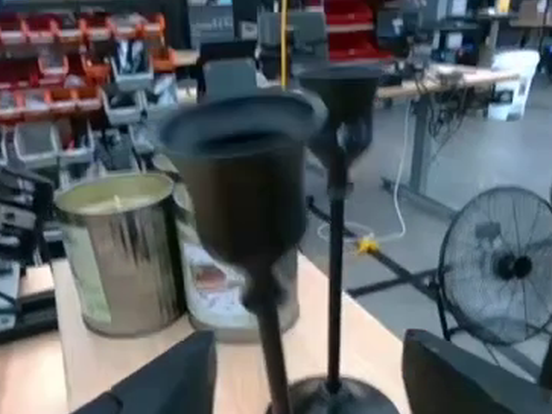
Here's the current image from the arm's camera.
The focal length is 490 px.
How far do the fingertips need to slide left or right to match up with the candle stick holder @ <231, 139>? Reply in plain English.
With respect to the gripper tips, the lateral displacement of the candle stick holder @ <231, 139> is 1.6 centimeters left.

